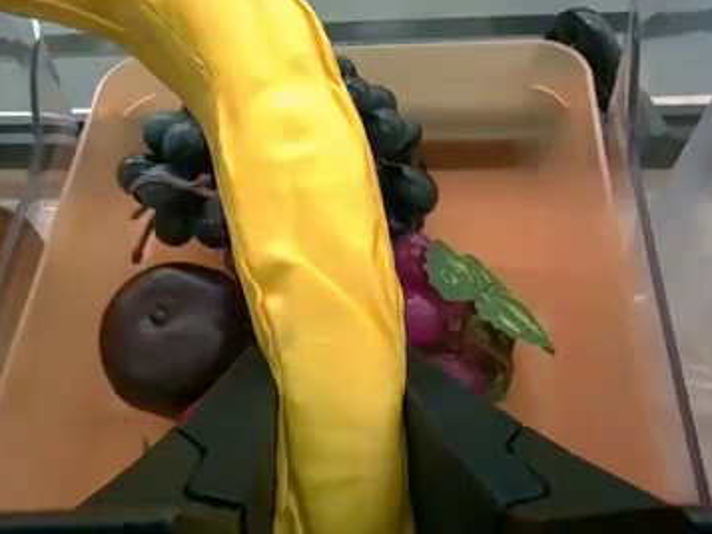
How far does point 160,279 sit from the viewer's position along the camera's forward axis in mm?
217

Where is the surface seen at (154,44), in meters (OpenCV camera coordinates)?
(-0.037, -0.041, 0.115)

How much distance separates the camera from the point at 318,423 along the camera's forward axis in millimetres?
86

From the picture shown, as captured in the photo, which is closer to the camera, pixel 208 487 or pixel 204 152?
pixel 208 487

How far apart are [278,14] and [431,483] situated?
7.7 cm

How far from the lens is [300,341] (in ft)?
0.29

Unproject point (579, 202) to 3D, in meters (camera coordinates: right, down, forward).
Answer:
(0.077, -0.023, 0.236)

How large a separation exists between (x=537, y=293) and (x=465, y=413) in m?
0.19

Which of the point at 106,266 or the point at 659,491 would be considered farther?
the point at 106,266

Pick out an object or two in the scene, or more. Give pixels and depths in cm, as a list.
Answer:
- dark plum (168,337): 20.7 cm
- yellow banana (246,138): 10.0 cm
- orange bin (523,98): 26.8 cm

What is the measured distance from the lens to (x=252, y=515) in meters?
0.07

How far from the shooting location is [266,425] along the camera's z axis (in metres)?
0.08

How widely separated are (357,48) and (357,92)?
1.74 inches

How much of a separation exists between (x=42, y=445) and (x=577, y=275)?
0.613 ft

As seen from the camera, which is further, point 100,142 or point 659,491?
point 100,142

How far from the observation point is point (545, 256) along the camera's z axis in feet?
0.87

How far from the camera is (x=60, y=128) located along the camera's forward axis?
303mm

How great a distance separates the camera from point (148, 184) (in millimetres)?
218
